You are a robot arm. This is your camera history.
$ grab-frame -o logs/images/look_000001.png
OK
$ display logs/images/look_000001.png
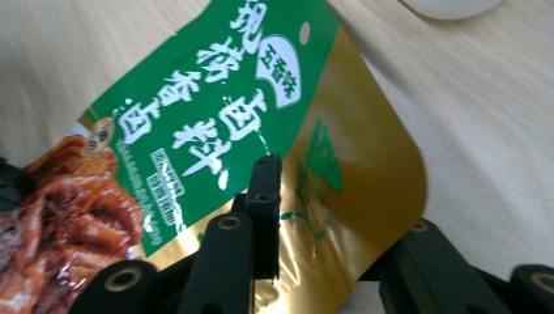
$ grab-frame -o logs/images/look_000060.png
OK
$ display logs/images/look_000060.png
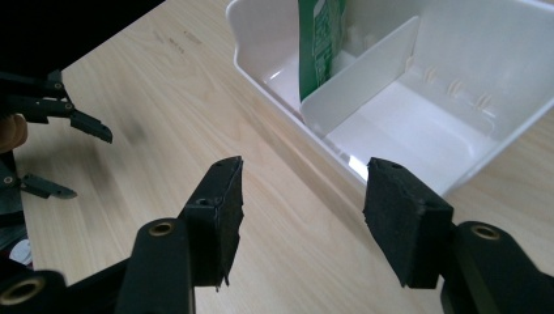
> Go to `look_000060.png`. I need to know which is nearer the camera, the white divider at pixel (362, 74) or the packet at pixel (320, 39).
The packet
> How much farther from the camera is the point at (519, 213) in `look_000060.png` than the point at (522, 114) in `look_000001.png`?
90 millimeters
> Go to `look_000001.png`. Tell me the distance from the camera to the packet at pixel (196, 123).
About 139 millimeters
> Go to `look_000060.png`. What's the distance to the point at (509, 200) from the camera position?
About 202 millimeters
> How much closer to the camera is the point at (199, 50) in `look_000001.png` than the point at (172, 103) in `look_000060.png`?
194 millimeters
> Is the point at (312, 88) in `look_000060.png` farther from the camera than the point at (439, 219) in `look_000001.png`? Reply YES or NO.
YES
